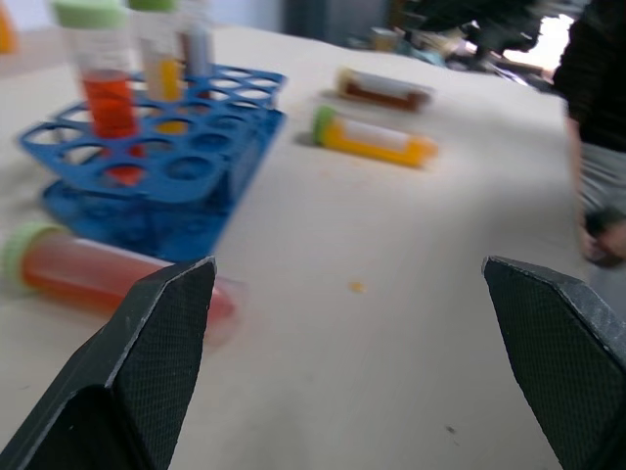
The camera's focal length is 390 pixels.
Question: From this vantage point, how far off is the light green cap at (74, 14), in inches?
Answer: 7.8 inches

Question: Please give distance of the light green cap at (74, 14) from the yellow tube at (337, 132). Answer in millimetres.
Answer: 210 millimetres

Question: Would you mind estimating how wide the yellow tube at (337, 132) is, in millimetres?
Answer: 27 millimetres

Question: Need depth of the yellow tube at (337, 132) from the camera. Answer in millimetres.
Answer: 347 millimetres

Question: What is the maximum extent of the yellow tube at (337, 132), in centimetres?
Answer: 10.5 centimetres

